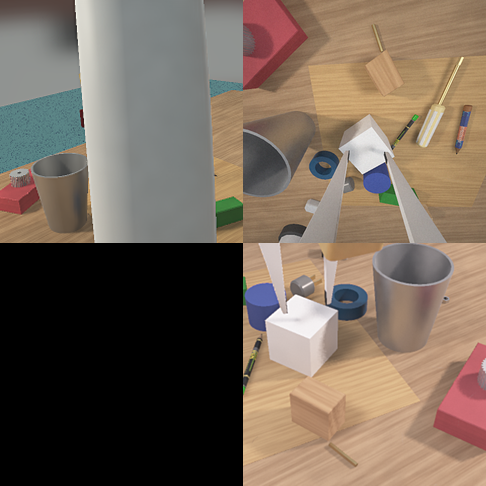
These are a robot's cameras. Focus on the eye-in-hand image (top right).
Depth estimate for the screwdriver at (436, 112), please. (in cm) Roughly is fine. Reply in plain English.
The screwdriver at (436, 112) appears at a camera distance of 19 cm.
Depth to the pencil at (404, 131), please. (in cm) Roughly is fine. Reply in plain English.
The pencil at (404, 131) appears at a camera distance of 21 cm.
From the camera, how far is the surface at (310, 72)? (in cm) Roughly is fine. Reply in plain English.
The distance between the lens and the surface at (310, 72) is 18 cm.
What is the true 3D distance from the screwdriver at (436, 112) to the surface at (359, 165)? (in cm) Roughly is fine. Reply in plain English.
The screwdriver at (436, 112) and the surface at (359, 165) sit about 14 cm from each other.
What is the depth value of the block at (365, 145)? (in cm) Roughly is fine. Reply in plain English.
Measured from the camera, the block at (365, 145) is 16 cm away.
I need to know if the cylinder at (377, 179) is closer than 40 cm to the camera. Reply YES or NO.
YES
